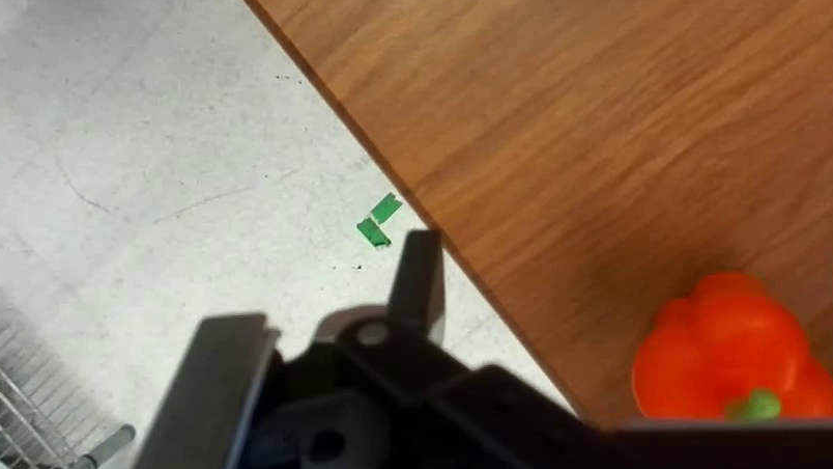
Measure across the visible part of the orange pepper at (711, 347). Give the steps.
True size ≈ 4.4 cm
Edge pixels: (638, 347), (811, 347)
Size in pixels = 811 − 638 = 173 px
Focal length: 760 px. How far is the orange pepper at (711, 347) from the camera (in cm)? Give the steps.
Distance = focal length × true size / size in pixels = 760 × 4.4 / 173 = 19.3 cm
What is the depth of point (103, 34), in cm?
105.9
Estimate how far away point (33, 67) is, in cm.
108.2
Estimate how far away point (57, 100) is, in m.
1.083
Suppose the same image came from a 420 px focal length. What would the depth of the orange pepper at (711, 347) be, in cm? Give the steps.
Distance = focal length × true size / size in pixels = 420 × 4.4 / 173 = 10.7 cm
